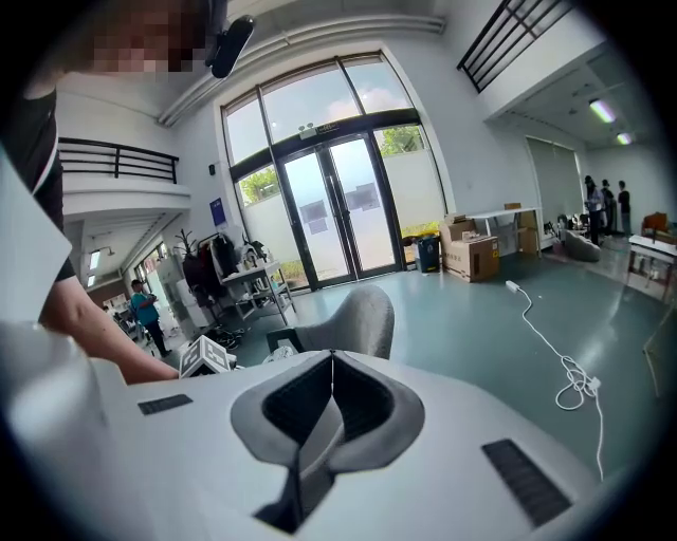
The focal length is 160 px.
What's the distance to the spot at pixel (385, 286) from the camera position? Tell me briefly. Roughly 2.23 m.
camera to the spot at pixel (354, 247) distance pls
Answer in a sentence. It's about 2.63 m away.
Compute the depth of the spot at pixel (291, 145) in camera coordinates. Tell me briefly. Roughly 2.22 m from the viewpoint.
the depth at the spot at pixel (278, 181)? Tell me briefly. 2.39 m or so.
At what distance from the camera does the spot at pixel (212, 313) appear? Answer in a sentence. That's 2.24 m.
What's the length of the vector from the spot at pixel (212, 313) to the spot at pixel (334, 244)? Tell me briefly. About 2.37 m, straight-line.
Please report how much more distance separates the camera from the spot at pixel (334, 244) than from the spot at pixel (414, 240). Tell me briefly. Around 0.42 m, I think.
I need the actual distance from the spot at pixel (291, 145) to the spot at pixel (278, 181), not the on-screen one. Tell me briefly. Around 0.67 m, point to point.
